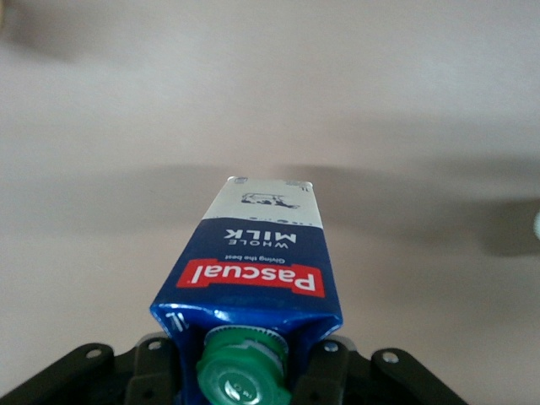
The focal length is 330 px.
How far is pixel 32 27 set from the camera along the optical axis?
15.56 inches

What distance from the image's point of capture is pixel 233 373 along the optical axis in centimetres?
11.3

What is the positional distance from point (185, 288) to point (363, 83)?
1.201 ft

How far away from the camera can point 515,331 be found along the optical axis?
516 millimetres

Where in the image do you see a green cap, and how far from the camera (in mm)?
[240,371], 112 mm

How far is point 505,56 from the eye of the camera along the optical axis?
1.287ft

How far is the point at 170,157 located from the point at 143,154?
3.6 centimetres

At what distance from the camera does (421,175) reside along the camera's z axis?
0.441m

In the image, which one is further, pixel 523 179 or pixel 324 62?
pixel 523 179

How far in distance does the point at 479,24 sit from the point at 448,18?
0.038 m

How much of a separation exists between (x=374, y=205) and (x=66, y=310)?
51.0cm

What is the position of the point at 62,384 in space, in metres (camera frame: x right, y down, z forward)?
(-0.060, 0.051, 0.093)

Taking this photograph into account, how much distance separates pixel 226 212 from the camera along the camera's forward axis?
211 millimetres

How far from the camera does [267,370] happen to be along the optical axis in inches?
4.41

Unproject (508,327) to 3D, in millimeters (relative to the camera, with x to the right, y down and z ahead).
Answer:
(374, 193, 514)

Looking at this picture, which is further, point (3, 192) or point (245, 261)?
point (3, 192)

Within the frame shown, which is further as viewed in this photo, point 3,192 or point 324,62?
point 3,192

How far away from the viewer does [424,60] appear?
1.298ft
